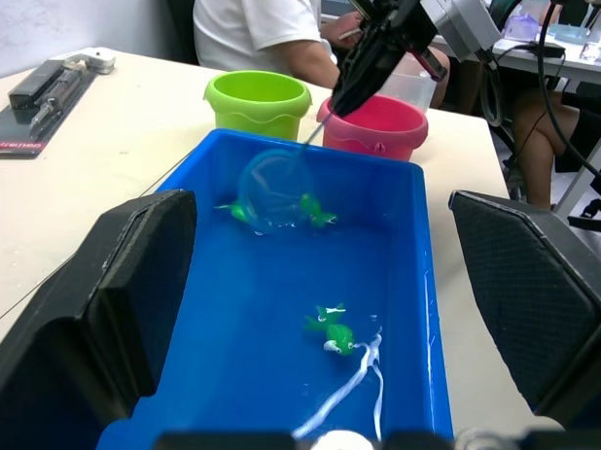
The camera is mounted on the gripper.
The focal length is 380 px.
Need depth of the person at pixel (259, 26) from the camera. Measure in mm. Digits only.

830

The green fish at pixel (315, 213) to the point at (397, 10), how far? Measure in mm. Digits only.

175

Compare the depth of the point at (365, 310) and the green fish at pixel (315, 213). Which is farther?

green fish at pixel (315, 213)

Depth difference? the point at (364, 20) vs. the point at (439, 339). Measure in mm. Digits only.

108

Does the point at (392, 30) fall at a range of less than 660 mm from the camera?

Yes.

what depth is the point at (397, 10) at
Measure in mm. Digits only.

267

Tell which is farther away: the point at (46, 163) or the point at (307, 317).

point at (46, 163)

